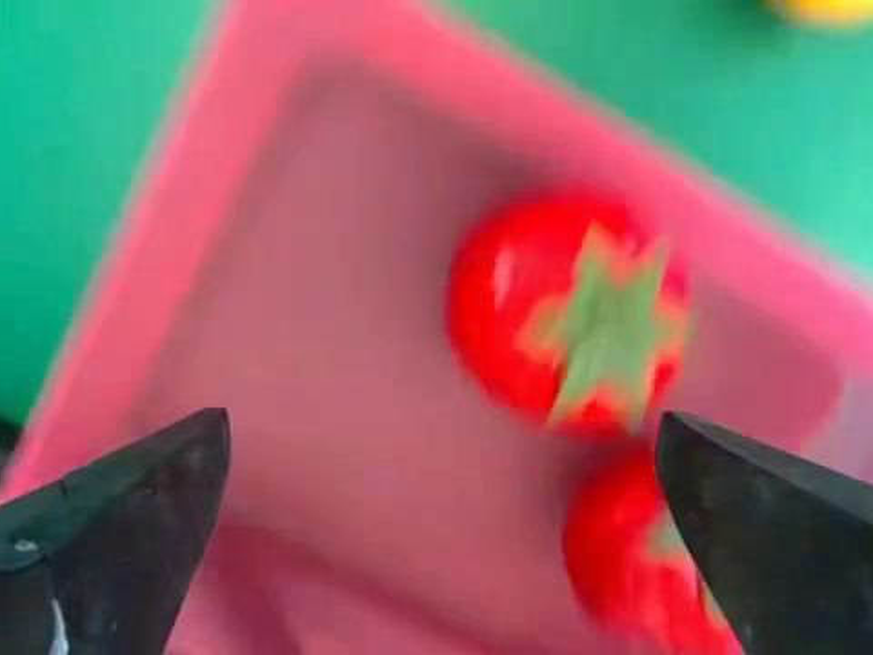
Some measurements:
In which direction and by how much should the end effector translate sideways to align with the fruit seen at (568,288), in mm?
right: 46 millimetres
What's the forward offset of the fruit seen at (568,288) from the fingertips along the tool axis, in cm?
6.3 centimetres
